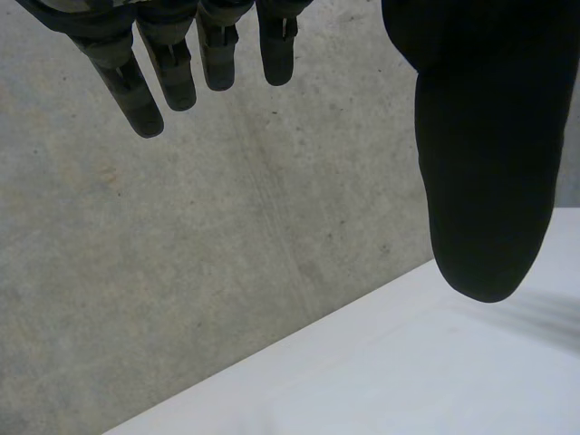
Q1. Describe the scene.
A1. Black robotic fingers and a thick black thumb-like digit reach in from the top of the view. Below them are a plain white surface with a straight edge and a mottled grey, concrete-like surface.

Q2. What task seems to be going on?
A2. No clear task is visible; the robot hand is just held over a bare white surface and a grey one.

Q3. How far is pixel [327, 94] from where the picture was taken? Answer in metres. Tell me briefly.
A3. Measured from the camera, pixel [327, 94] is 0.741 meters away.

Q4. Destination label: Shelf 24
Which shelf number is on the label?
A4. Shelf 24

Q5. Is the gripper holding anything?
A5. No, the visible black fingers look empty.

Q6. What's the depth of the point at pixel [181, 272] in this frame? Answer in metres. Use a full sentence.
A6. The estimated depth of the point at pixel [181, 272] from the camera is 0.655 meters.

